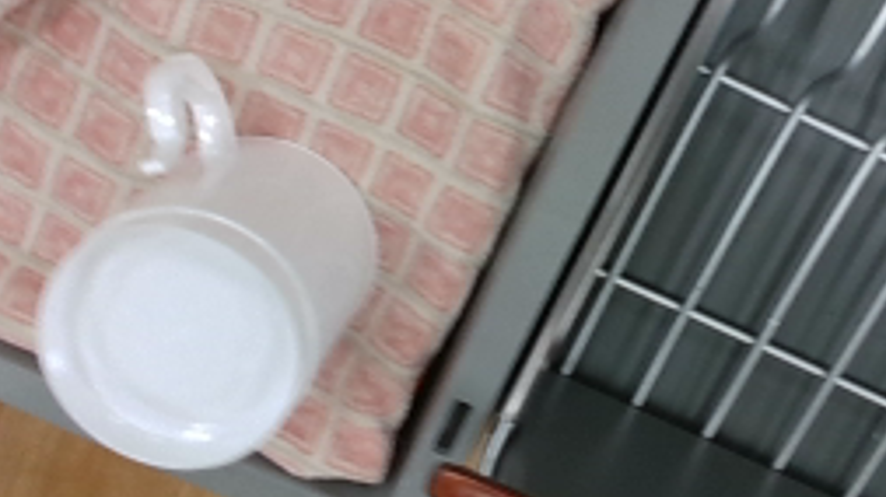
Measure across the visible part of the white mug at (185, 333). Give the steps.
Physical size ≈ 10.2 cm
Edge pixels: (128, 452), (279, 140)
Size in the image = sqrt((279 - 128)^2 + (452 - 140)^2) = 347 px
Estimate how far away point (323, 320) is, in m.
0.284
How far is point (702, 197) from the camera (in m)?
0.397
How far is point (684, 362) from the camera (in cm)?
41.7
